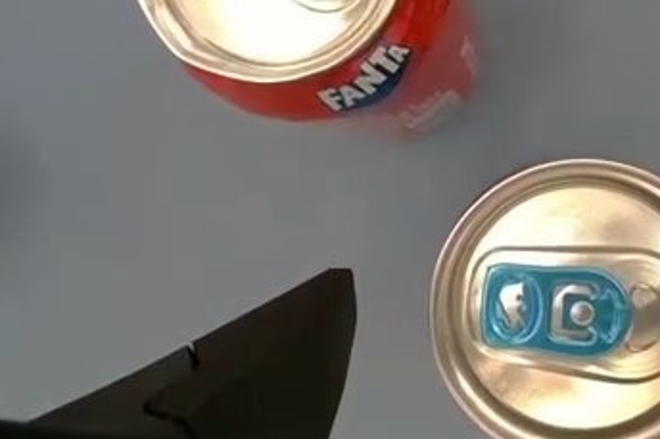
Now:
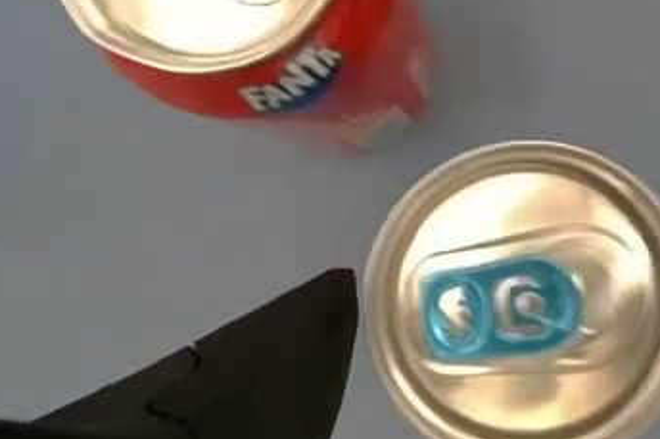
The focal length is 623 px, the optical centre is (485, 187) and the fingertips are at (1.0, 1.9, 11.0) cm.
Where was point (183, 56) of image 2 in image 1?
[263, 66]
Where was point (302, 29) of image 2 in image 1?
[373, 32]
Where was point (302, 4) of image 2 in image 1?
[370, 8]
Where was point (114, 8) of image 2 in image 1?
[196, 27]
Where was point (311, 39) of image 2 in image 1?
[381, 39]
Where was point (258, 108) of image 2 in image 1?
[334, 108]
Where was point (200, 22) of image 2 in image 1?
[282, 33]
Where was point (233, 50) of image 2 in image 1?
[309, 57]
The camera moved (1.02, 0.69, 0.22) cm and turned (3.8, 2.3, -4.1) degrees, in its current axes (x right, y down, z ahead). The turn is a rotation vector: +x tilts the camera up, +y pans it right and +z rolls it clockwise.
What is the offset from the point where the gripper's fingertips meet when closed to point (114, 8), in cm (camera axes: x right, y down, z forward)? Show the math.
Same point in image 1: (196, 27)
Lens distortion: small
With the camera's turn undone = (196, 27) rotated by (-3.8, -2.3, 4.1) degrees = (181, 47)
Disparity in x = 181 - 114 = 67 px
Pixels from centre = 181 - 485 = -304 px
Depth = (focal length * move right - pixels from centre * move ahead) / disparity = (623 * 1.02 - (-304) * 0.22) / 67 = (635.46 - (-66.88)) / 67 = 702.34 / 67 = 10.5 cm
Right of the camera = (x - centre x) * depth / focal length = (114 - 485) * 10.5 / 623 = -6.3 cm
Down from the camera = (y - centre y) * depth / focal length = (8 - 187) * 10.5 / 623 = -3.0 cm
Offset = (right, down, depth) - fingertips = (-6.3, -3.0, 10.5) - (1.0, 1.9, 11.0) = (-7.3, -4.9, -0.5) cm
Between the fingers? no
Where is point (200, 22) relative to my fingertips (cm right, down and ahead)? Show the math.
Same point in image 1: (282, 33)
Lens distortion: small
With the camera's turn undone = (282, 33) rotated by (-3.8, -2.3, 4.1) degrees = (267, 59)
Disparity in x = 267 - 200 = 67 px
Pixels from centre = 267 - 485 = -218 px
Depth = (focal length * move right - pixels from centre * move ahead) / disparity = (623 * 1.02 - (-218) * 0.22) / 67 = (635.46 - (-47.96)) / 67 = 683.42 / 67 = 10.2 cm
Right of the camera = (x - centre x) * depth / focal length = (200 - 485) * 10.2 / 623 = -4.7 cm
Down from the camera = (y - centre y) * depth / focal length = (22 - 187) * 10.2 / 623 = -2.7 cm
Offset = (right, down, depth) - fingertips = (-4.7, -2.7, 10.2) - (1.0, 1.9, 11.0) = (-5.7, -4.6, -0.8) cm
Between the fingers? no
